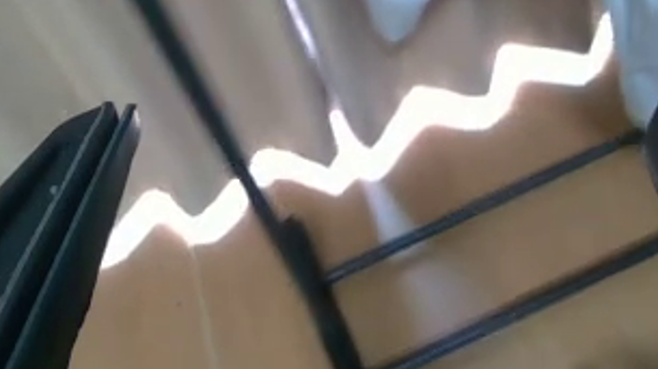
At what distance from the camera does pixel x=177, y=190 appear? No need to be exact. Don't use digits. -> Ninety-one centimetres.
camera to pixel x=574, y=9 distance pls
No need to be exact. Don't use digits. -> Eighty-eight centimetres.
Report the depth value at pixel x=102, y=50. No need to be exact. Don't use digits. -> Seventy-three centimetres.
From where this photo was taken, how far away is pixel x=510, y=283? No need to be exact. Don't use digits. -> Eighty-three centimetres.
